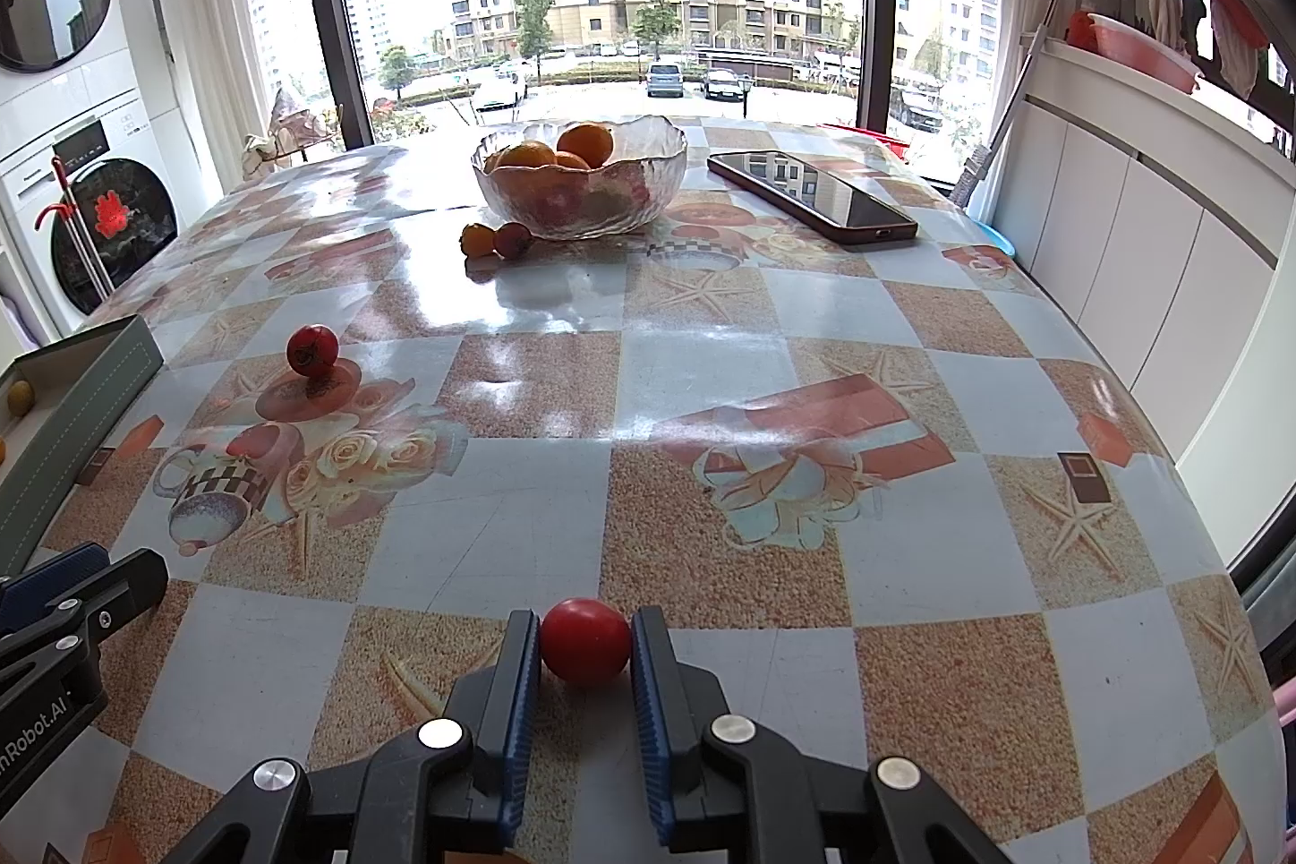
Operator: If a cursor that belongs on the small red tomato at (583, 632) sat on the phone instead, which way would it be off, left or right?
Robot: right
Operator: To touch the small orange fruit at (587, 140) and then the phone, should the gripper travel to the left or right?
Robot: right
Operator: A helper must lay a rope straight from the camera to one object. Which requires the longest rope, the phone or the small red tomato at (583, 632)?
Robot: the phone
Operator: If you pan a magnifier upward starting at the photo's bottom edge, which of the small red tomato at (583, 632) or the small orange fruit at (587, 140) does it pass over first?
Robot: the small red tomato
